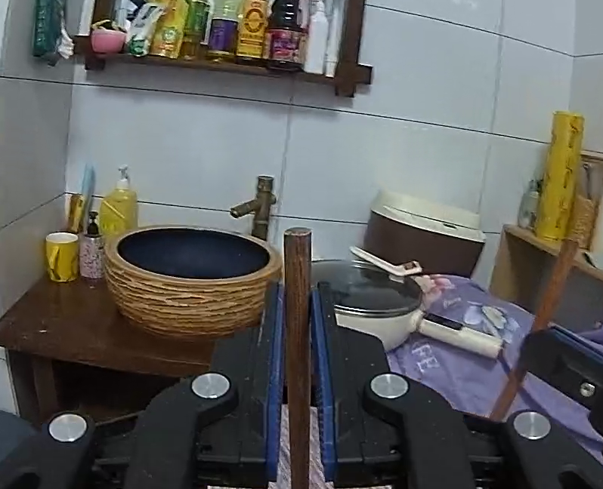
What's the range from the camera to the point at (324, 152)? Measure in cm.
121.9 cm.

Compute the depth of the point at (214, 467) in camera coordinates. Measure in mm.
71 mm.

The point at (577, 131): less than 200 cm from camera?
Yes.

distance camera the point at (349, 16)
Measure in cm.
108.9 cm.

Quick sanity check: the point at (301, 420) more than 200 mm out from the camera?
No.

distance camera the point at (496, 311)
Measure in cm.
92.9 cm.

